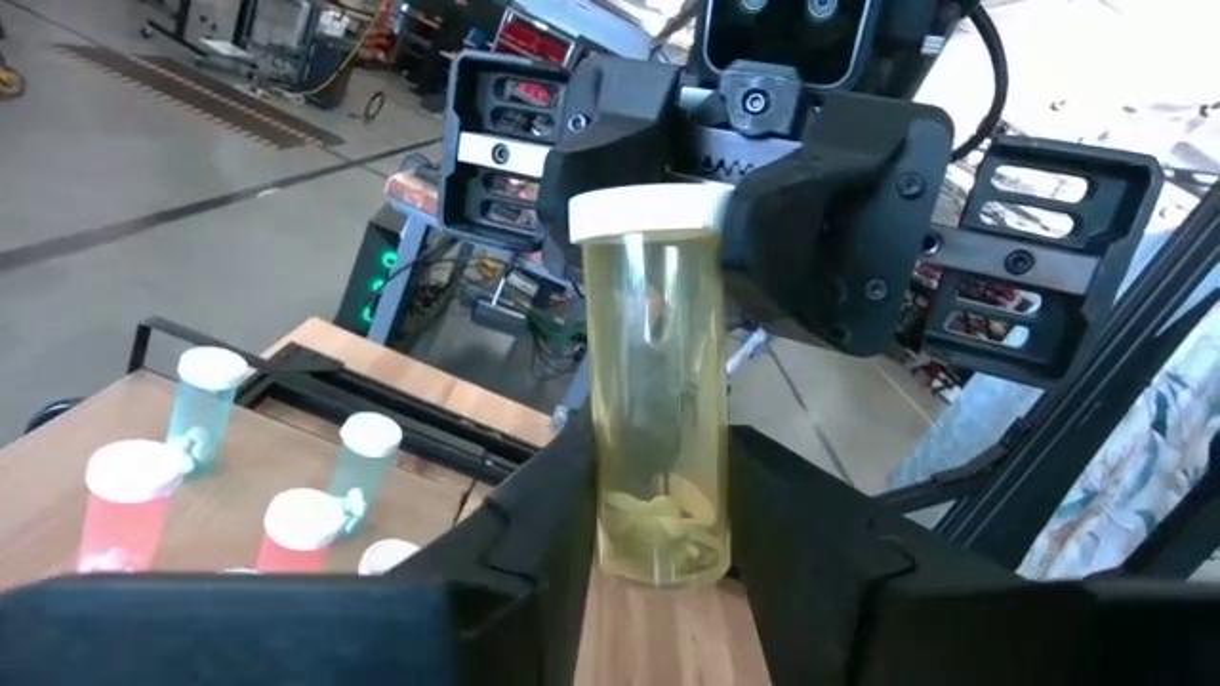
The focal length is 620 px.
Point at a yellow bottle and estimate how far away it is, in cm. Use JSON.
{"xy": [654, 382], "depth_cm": 9.7}
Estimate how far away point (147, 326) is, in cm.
34.9
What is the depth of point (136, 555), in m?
0.231
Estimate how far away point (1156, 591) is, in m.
0.036
